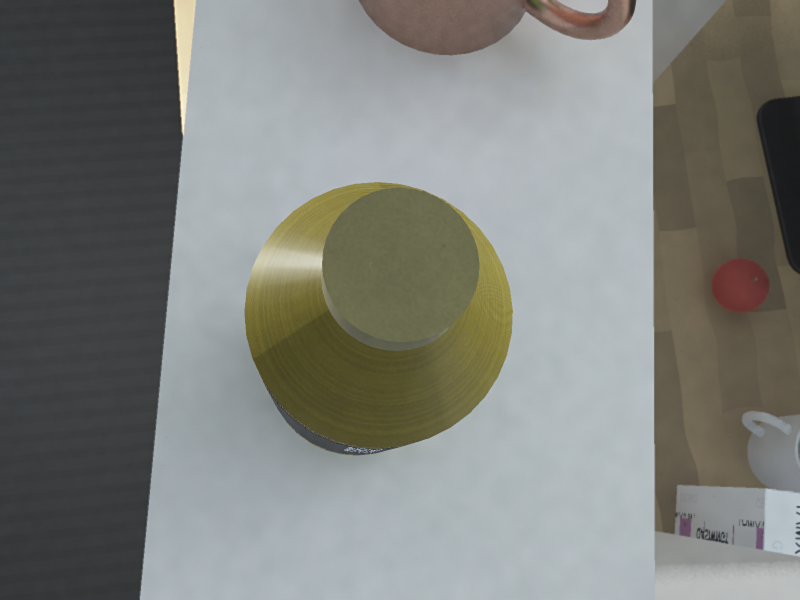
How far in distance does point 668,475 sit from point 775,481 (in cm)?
11.2

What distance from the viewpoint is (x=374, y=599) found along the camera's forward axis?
336mm

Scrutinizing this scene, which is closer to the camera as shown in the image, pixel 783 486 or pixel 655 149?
pixel 783 486

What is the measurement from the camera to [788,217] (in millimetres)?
1098

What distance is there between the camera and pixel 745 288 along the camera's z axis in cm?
102.9

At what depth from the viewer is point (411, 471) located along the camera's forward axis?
1.134 feet

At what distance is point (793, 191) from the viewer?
110.5 cm

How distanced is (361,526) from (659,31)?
0.775m

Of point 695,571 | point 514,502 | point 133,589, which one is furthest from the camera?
point 133,589

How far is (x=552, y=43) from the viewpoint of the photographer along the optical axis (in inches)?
15.04

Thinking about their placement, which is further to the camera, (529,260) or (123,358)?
(123,358)

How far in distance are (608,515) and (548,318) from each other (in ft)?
0.254

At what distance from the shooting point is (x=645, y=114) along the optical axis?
0.380m

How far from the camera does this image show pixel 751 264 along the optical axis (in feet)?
3.409

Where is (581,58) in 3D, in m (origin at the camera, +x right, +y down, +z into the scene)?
(0.074, -0.099, 0.382)

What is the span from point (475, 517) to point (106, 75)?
5.423 ft

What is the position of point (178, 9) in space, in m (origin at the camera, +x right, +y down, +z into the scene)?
(-0.257, -0.338, 1.084)
